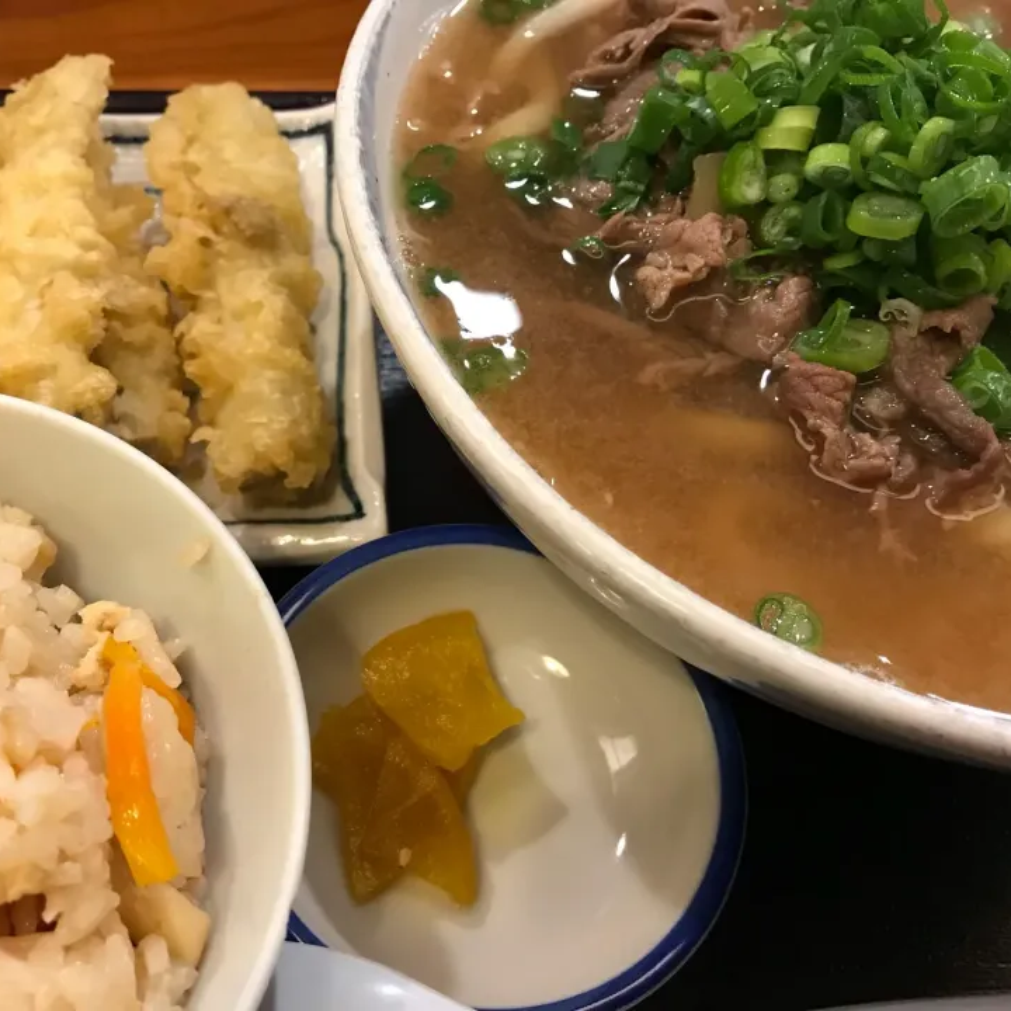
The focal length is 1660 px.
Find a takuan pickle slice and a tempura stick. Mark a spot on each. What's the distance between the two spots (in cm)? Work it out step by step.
Takuan pickle slice: pixel (391, 805), depth ≈ 31.2 cm
Tempura stick: pixel (242, 284), depth ≈ 36.5 cm
Difference in the image plane ≈ 11.0 cm
Depth difference = 36.5 - 31.2 = 5.3 cm
Total distance = √(difference in the image plane² + depth difference²) = √(11.0² + 5.3²) = 12.2 cm
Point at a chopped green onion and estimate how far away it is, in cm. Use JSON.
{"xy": [844, 341], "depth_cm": 30.2}
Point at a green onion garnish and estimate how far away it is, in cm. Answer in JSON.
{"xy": [965, 195], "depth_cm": 28.3}
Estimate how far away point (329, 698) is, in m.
0.33
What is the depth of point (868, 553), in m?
0.29
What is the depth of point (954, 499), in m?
0.30
